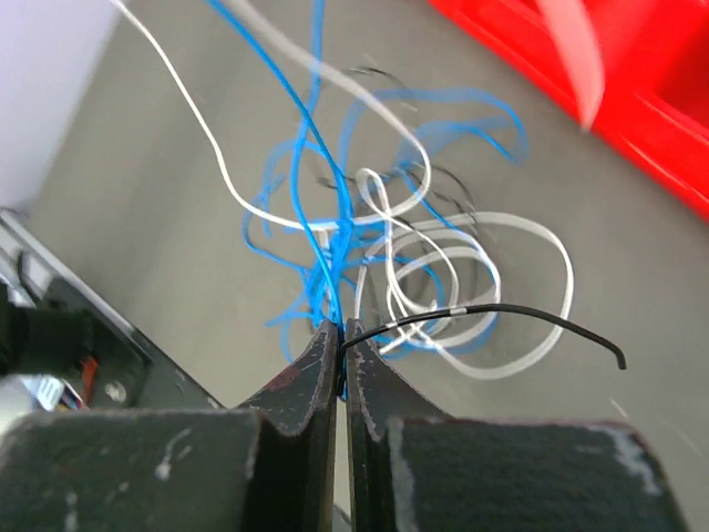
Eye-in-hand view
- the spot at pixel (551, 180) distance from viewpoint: 0.246 metres
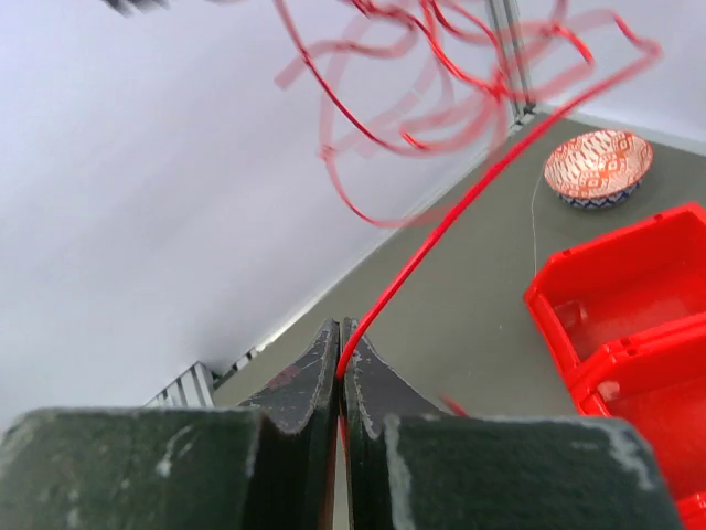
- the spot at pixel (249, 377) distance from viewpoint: 0.653 metres
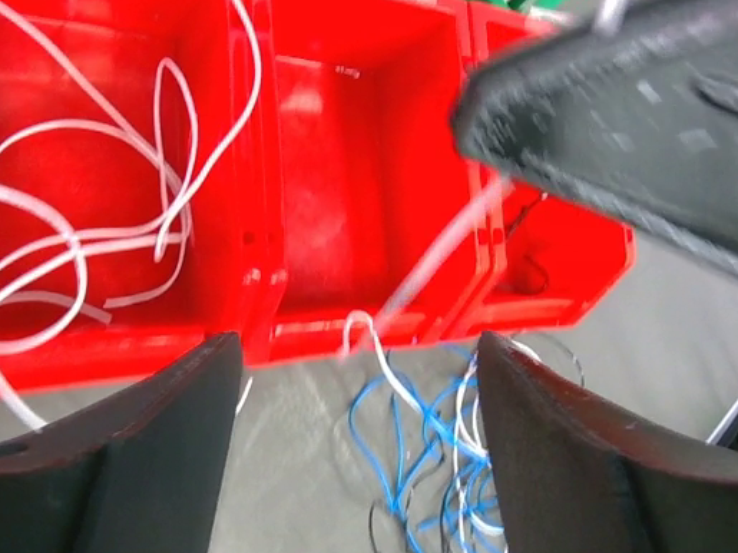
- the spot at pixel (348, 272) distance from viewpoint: 0.330 metres
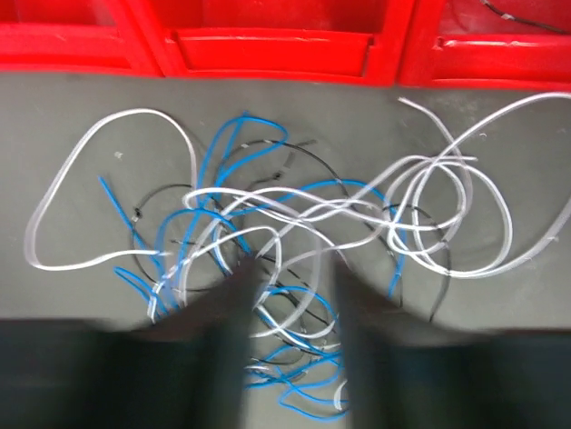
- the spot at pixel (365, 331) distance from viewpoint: 0.088 metres
